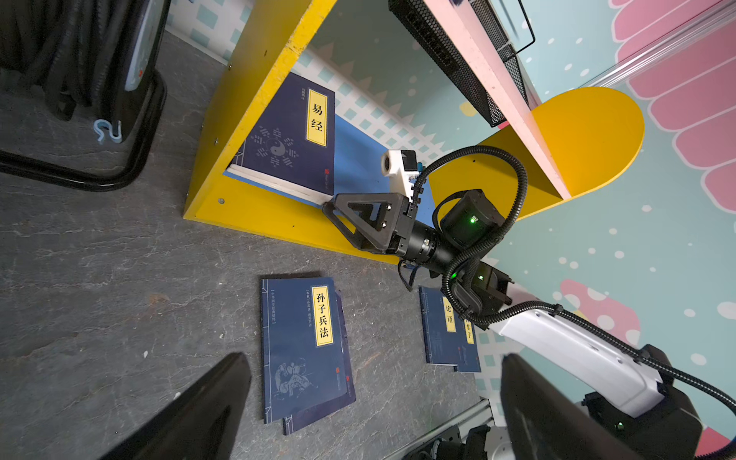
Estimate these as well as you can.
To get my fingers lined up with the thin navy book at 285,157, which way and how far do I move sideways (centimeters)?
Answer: 11.3 left
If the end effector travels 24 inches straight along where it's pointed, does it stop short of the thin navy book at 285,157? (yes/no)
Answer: No
